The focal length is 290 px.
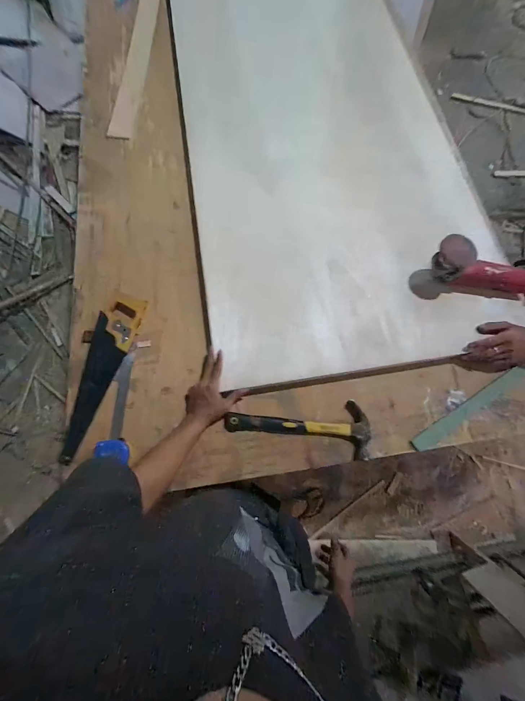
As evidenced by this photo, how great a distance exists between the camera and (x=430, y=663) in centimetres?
111.0

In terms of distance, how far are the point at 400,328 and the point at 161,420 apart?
0.617 m

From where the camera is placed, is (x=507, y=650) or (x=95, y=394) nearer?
(x=95, y=394)

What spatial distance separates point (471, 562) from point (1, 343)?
97.36 inches

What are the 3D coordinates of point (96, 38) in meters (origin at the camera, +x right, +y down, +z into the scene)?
(-0.585, -1.100, 1.008)

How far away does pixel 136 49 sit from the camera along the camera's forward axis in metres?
1.007

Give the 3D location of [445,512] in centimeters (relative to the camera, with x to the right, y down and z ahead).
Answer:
(87.1, 77.0, 136.1)

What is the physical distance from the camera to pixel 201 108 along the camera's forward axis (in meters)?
0.899

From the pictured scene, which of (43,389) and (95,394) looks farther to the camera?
(43,389)

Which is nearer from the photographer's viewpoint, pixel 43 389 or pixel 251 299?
pixel 251 299

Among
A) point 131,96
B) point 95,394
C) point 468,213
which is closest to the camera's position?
point 95,394

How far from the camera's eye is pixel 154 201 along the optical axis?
831 millimetres

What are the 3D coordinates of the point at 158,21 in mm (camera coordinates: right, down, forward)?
(-376, -1189, 1036)

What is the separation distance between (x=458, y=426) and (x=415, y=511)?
0.954 meters

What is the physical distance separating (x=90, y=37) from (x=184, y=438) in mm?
1407

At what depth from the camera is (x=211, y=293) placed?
0.699 metres

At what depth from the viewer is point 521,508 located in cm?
133.4

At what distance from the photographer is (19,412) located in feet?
4.530

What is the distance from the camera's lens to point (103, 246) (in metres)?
0.772

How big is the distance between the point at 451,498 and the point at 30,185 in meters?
2.903

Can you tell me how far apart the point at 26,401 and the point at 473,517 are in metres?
2.195

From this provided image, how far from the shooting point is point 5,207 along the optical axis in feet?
5.592

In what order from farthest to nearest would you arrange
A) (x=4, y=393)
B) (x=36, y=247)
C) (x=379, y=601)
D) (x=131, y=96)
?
(x=36, y=247)
(x=4, y=393)
(x=379, y=601)
(x=131, y=96)
